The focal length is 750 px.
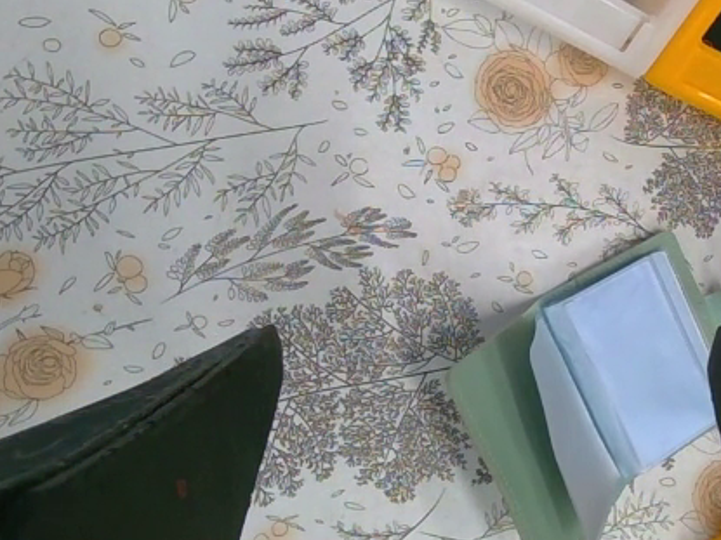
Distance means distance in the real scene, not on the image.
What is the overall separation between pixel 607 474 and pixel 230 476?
0.27m

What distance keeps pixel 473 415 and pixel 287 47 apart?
183mm

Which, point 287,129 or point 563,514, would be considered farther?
point 287,129

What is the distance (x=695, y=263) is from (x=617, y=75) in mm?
105

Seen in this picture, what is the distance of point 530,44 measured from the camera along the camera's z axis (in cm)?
35.7

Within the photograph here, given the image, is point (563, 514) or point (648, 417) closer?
point (563, 514)

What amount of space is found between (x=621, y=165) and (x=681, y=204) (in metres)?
0.04

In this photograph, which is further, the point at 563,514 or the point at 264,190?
the point at 264,190

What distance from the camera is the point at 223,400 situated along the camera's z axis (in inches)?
4.86

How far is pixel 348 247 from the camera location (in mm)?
347

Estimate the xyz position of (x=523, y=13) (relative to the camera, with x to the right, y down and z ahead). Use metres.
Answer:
(0.076, -0.120, 0.338)

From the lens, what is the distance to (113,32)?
340mm

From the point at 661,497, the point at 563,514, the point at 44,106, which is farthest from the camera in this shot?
the point at 661,497

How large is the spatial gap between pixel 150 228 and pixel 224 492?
230 millimetres

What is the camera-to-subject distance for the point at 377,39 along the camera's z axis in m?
0.35

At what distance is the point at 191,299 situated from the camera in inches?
13.40

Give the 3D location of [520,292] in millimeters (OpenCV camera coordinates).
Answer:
(77, 11, 354)

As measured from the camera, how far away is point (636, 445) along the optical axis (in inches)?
13.61

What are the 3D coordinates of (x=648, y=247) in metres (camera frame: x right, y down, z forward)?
(0.144, -0.011, 0.356)

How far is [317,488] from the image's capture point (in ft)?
1.13

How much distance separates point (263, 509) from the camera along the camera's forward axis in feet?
1.12

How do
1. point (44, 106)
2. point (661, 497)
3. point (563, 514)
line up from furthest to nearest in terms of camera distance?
point (661, 497)
point (44, 106)
point (563, 514)

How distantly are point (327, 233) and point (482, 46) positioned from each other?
117mm
